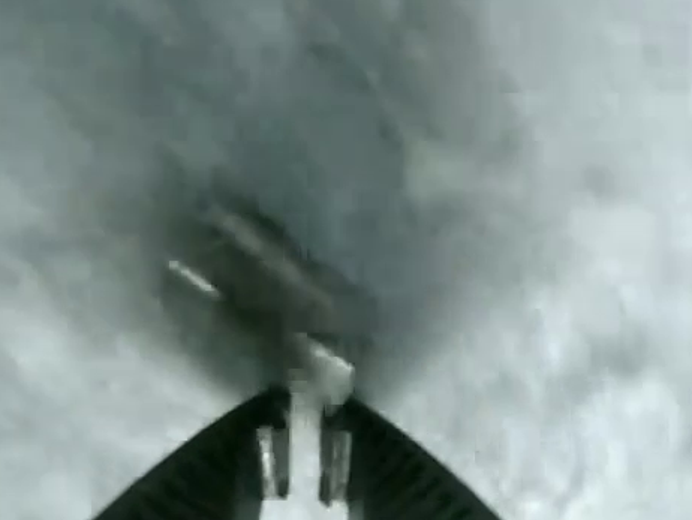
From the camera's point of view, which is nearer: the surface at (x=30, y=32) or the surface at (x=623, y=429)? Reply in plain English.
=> It's the surface at (x=30, y=32).
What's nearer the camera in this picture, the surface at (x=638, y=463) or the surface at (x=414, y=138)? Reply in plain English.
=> The surface at (x=414, y=138) is nearer.
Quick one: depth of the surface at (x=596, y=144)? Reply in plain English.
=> It's 4.7 inches away.
